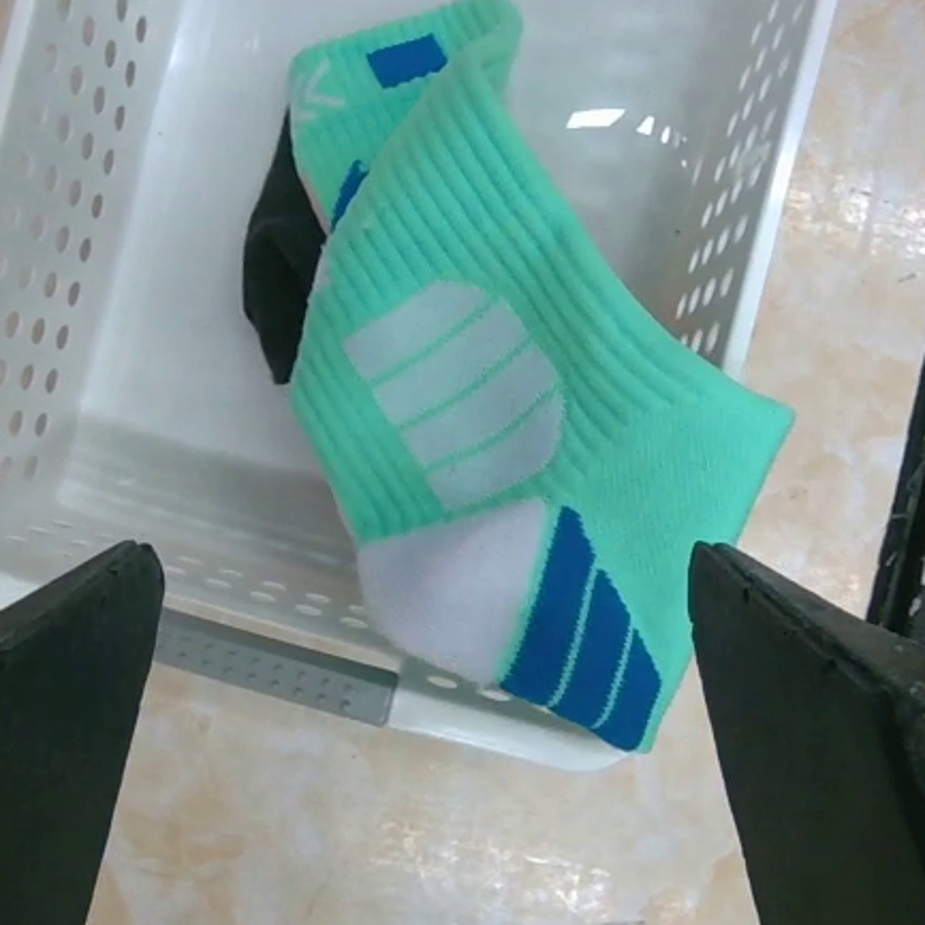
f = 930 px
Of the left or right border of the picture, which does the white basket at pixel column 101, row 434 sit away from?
Right.

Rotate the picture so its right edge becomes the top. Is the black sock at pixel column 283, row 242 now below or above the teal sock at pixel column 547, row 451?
Below.

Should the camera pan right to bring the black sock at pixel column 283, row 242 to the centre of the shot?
No.

